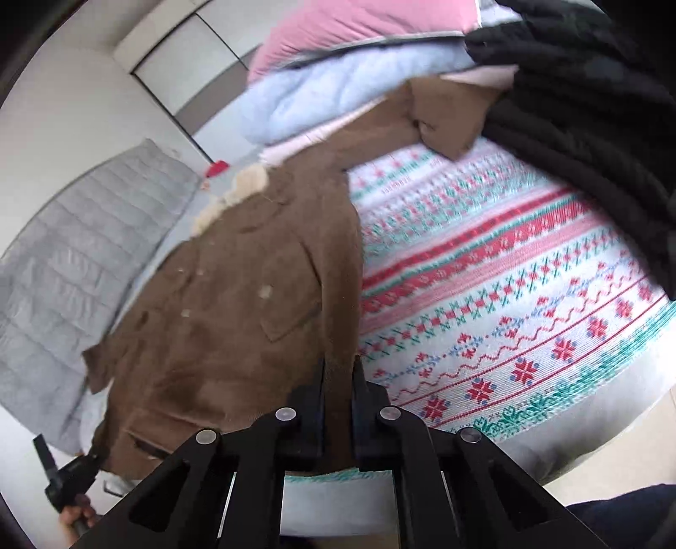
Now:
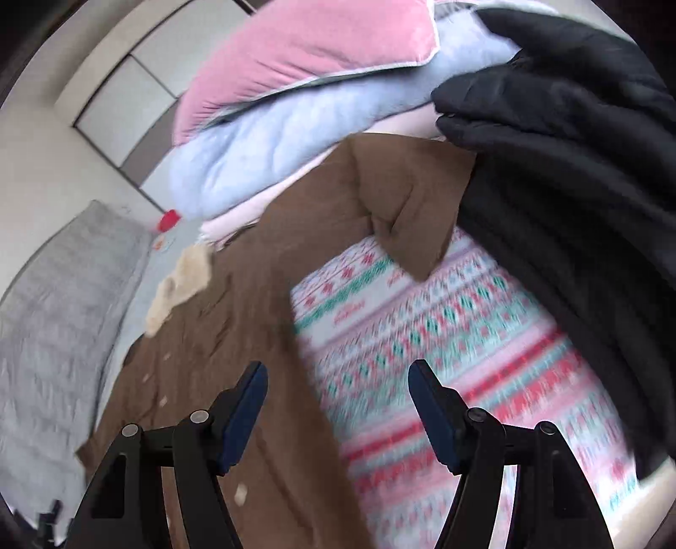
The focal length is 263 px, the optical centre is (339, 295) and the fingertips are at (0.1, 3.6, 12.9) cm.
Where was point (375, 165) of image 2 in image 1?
[425, 91]
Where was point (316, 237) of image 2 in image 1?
[373, 140]
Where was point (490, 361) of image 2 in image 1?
[511, 202]
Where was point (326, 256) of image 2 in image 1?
[380, 155]
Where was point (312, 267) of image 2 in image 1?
[367, 161]
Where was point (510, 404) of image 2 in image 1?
[531, 226]
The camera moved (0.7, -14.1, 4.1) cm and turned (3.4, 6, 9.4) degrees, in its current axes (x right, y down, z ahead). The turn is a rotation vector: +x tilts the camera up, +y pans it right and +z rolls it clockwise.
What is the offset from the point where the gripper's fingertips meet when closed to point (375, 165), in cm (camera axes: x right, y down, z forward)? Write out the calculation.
In image 1: (425, 91)
Lens distortion: too large to triangulate
Depth by eye ≈ 23.6 cm
Right of the camera ≈ 3.6 cm
Down from the camera ≈ -12.9 cm
Offset = (right, down, depth) − fingertips = (3.6, -12.9, 23.6) − (0.1, 3.6, 12.9) = (3.5, -16.5, 10.7) cm
Would closing now pinch that exact spot? no
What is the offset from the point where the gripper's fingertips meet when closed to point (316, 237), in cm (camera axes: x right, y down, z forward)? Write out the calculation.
In image 1: (373, 140)
Lens distortion: too large to triangulate
Depth by eye ≈ 31.7 cm
Right of the camera = (x − centre x) × depth / focal length = (316 − 339) × 31.7 / 263 = -2.8 cm
Down from the camera = (y − centre y) × depth / focal length = (237 − 295) × 31.7 / 263 = -7.0 cm
Offset = (right, down, depth) − fingertips = (-2.8, -7.0, 31.7) − (0.1, 3.6, 12.9) = (-2.9, -10.6, 18.8) cm
Would closing now pinch that exact spot? no
